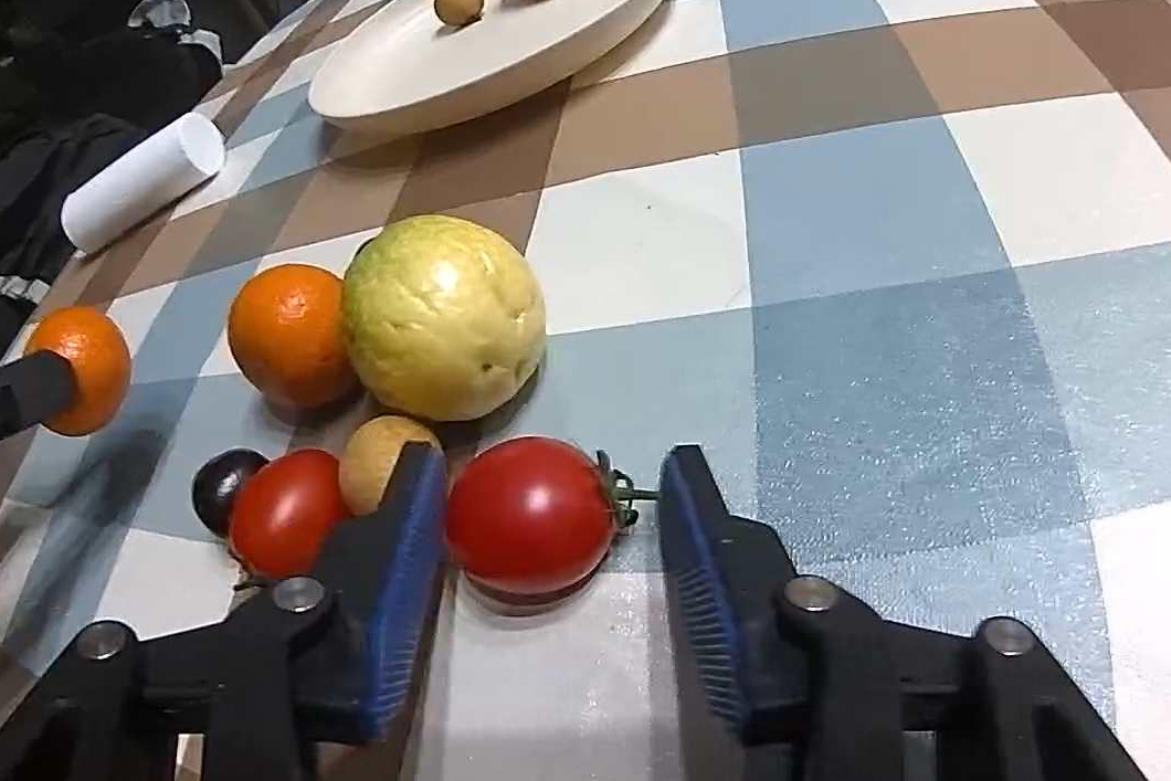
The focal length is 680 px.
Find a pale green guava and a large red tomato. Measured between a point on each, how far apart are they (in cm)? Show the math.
Pale green guava: at (445, 317), depth ≈ 14.6 cm
Large red tomato: at (531, 516), depth ≈ 11.8 cm
Difference across the image ≈ 4.0 cm
Depth difference = 14.6 − 11.8 = 2.8 cm
Distance = √(difference across the image² + depth difference²) = √(4.0² + 2.8²) = 4.9 cm
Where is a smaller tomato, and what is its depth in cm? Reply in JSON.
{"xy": [288, 510], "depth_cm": 14.5}
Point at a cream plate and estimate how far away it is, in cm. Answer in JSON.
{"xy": [410, 80], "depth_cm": 34.5}
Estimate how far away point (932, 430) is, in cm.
12.2
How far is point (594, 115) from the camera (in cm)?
25.5
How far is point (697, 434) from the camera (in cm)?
14.5
